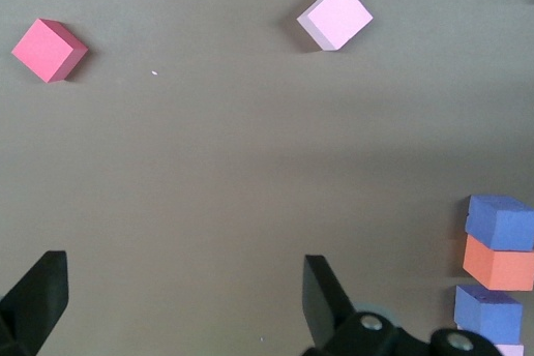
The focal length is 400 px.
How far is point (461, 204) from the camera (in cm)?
60.9
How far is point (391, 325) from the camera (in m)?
0.10
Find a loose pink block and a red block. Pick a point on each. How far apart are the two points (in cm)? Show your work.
Loose pink block: at (335, 17), depth ≈ 50.1 cm
Red block: at (49, 50), depth ≈ 52.1 cm
Offset in the image plane ≈ 36.9 cm
Depth offset = 52.1 - 50.1 = 2.0 cm
Straight-line distance = √(offset in the image plane² + depth offset²) = √(36.9² + 2.0²) = 37.0 cm
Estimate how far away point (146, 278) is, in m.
0.64
